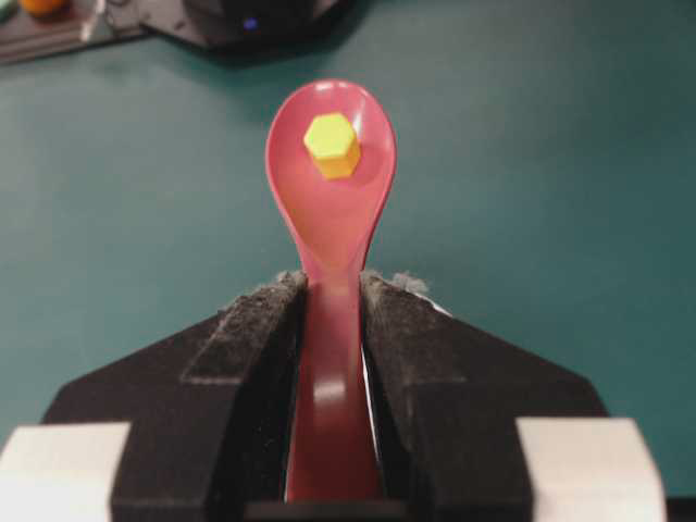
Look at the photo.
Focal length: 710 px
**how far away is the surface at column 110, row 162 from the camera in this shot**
roughly 536 mm

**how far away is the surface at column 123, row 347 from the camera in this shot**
roughly 436 mm

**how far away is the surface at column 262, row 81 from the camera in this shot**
roughly 568 mm

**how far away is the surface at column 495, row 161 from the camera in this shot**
roughly 484 mm

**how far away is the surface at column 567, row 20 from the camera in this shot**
roughly 565 mm

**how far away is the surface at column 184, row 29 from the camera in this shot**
roughly 577 mm

